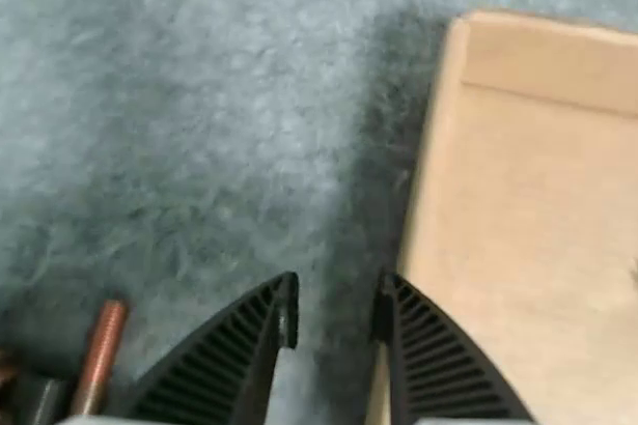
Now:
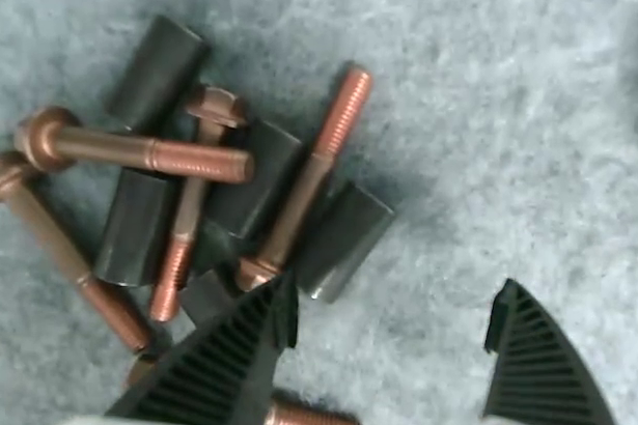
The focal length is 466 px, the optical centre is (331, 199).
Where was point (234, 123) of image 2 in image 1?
[1, 381]
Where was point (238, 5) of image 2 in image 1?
[3, 266]
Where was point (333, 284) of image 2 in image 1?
out of view
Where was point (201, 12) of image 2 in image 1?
out of view
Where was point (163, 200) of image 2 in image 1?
out of view
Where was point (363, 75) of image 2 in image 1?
[111, 306]
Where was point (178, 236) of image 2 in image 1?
out of view
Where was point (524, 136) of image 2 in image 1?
hidden
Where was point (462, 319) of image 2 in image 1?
out of view
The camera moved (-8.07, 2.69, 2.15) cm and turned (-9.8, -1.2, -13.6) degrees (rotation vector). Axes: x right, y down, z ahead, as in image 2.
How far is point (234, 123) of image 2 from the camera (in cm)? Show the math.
Match in image 1: (1, 381)
Lens distortion: small
Corrected for the turn = (1, 381) rotated by (9.8, 1.2, 13.6) degrees = (4, 217)
Shift in x = 4 - 234 = -230 px
Pixels from centre = 4 - 331 = -327 px
Depth = (focal length * move right - pixels from centre * move ahead) / shift = (466 * (-8.07) - (-327) * 2.15) / (-230) = (-3760.62 - (-703.05)) / (-230) = -3057.57 / (-230) = 13.3 cm
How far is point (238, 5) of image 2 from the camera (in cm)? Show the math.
Match in image 1: (3, 266)
Lens distortion: small
Corrected for the turn = (3, 266) rotated by (9.8, 1.2, 13.6) degrees = (19, 109)
Shift in x = 19 - 238 = -219 px
Pixels from centre = 19 - 331 = -312 px
Depth = (focal length * move right - pixels from centre * move ahead) / shift = (466 * (-8.07) - (-312) * 2.15) / (-219) = (-3760.62 - (-670.8)) / (-219) = -3089.82 / (-219) = 14.1 cm
